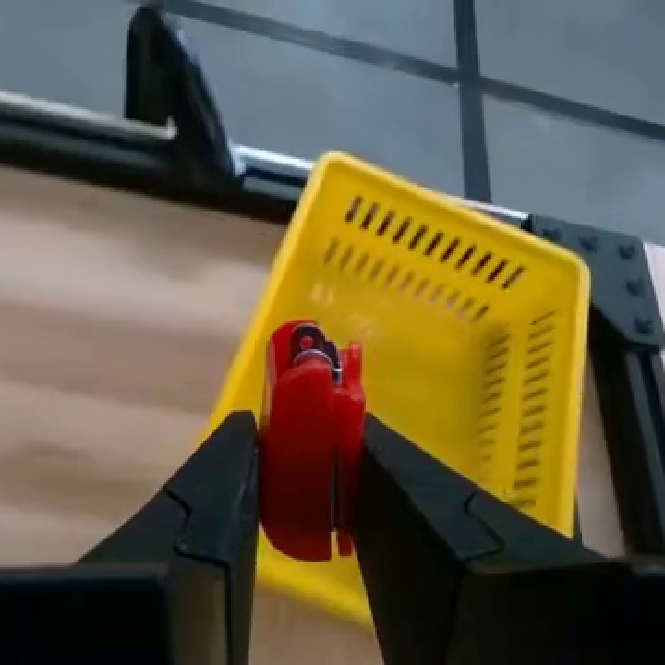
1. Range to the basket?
around 10.5 inches
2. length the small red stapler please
around 1.6 inches
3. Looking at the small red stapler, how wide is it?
around 0.6 inches
